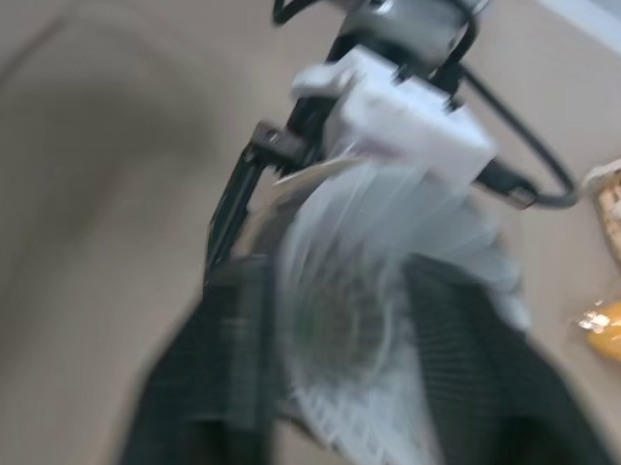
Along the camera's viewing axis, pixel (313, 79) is 7.7 inches out.
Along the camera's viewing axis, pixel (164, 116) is 10.8 inches out.
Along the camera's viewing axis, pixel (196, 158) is 10.6 inches out.
